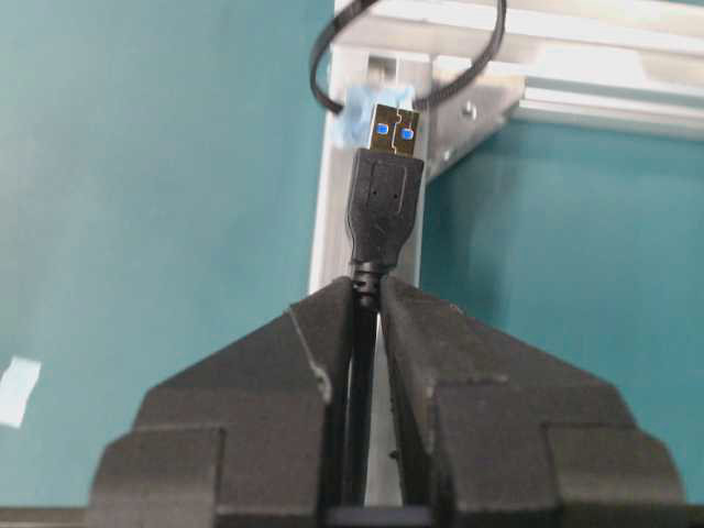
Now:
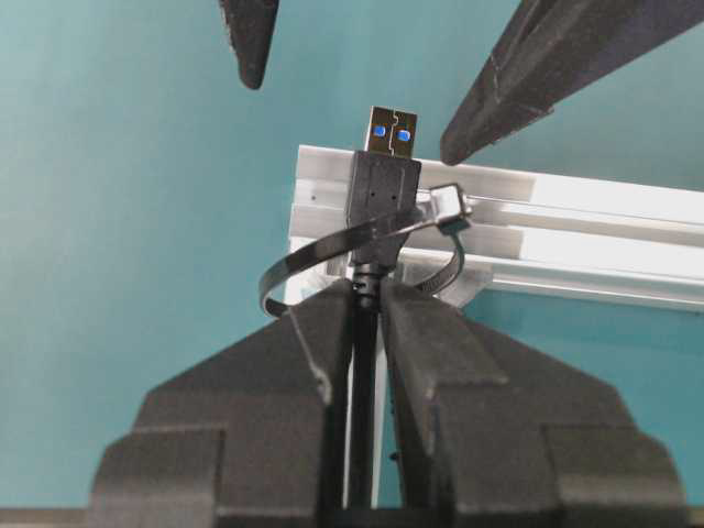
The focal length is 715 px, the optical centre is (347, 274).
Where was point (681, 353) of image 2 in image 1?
[703, 182]
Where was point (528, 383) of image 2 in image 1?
on the gripper
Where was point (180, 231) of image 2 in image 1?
[225, 64]
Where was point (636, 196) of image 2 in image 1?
[662, 18]
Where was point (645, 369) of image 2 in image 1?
[668, 195]
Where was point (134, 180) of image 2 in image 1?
[180, 17]
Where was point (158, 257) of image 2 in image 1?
[204, 87]
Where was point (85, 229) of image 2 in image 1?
[134, 60]
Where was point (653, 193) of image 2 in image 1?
[679, 15]
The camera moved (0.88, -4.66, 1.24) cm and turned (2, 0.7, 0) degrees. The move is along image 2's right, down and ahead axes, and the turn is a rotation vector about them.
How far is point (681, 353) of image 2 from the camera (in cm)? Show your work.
Same point in image 1: (703, 182)
Lens distortion: small
Corrected for the turn = (703, 182) rotated by (-2, -0.7, 0) degrees = (691, 208)
Disparity in y = 208 - 353 = -145 px
Pixels from centre = 208 - 274 = -66 px
Depth = (focal length * move down - pixels from centre * move ahead) / disparity = (715 * (-4.66) - (-66) * 1.24) / (-145) = (-3331.9 - (-81.84)) / (-145) = -3250.06 / (-145) = 22.4 cm
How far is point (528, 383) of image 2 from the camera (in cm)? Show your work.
Same point in image 1: it moves with the camera, so can't triangulate
Depth: about 8.5 cm
